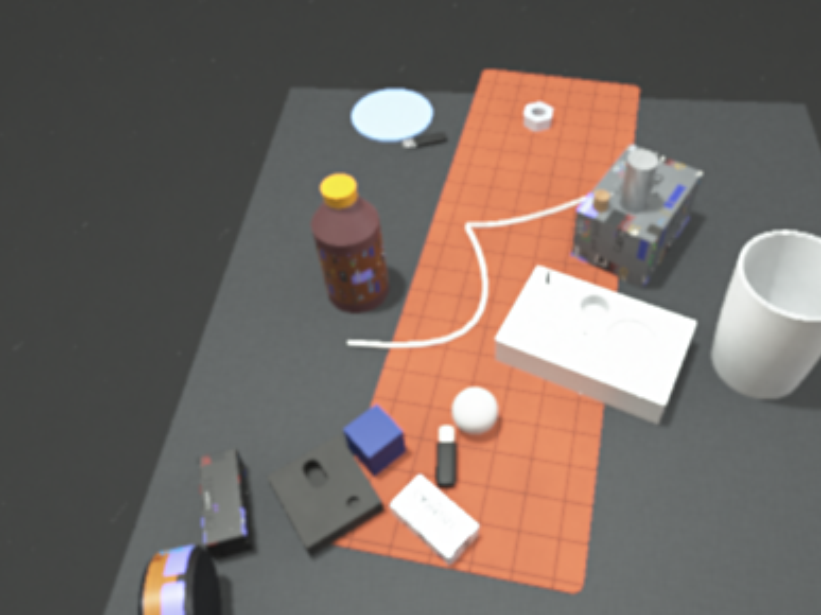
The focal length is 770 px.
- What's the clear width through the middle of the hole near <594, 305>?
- Approx. 3.0 cm.
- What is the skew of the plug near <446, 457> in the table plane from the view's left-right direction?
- Approx. 87 deg.
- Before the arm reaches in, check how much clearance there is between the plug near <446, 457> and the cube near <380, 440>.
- Approx. 2.6 cm.
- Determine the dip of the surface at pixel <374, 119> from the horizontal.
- Approx. 0 deg.
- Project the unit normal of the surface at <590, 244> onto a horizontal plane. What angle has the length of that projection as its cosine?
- Approx. 0 deg.
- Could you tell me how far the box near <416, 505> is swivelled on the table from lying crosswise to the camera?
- Approx. 45 deg.
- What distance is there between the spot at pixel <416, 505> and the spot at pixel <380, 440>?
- Approx. 6.1 cm.
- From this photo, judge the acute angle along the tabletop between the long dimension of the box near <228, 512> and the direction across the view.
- Approx. 77 deg.
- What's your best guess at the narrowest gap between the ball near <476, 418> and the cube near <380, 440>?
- Approx. 4.6 cm.
